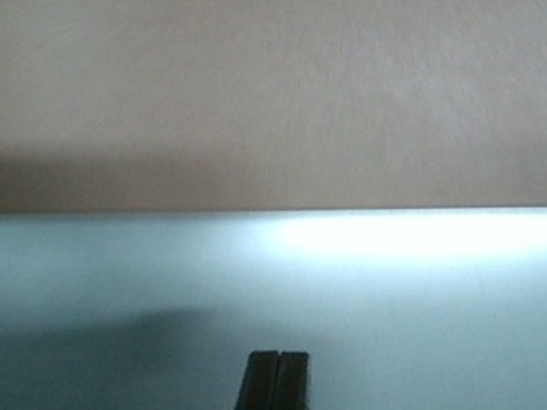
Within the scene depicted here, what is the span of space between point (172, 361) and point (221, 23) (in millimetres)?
123

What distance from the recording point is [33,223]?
226mm

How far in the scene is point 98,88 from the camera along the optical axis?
0.228m

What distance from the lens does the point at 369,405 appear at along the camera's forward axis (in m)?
0.245

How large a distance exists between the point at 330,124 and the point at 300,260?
0.170 feet

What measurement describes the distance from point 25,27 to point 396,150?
0.141 m

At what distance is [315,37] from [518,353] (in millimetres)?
146

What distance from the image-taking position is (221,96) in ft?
0.763

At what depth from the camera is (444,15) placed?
237 mm

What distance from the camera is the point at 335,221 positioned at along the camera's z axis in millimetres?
238

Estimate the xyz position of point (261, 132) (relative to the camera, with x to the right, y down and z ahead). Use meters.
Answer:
(-0.004, -0.027, 0.235)

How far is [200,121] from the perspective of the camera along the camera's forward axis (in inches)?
9.17

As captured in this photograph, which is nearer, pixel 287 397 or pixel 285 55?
pixel 287 397

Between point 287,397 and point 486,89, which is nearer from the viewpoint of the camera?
point 287,397

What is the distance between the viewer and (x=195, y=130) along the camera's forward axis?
0.233 m

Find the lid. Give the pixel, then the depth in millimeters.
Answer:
[480,340], 248 millimeters

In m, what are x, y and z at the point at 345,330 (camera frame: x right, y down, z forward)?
(0.027, 0.046, 0.241)
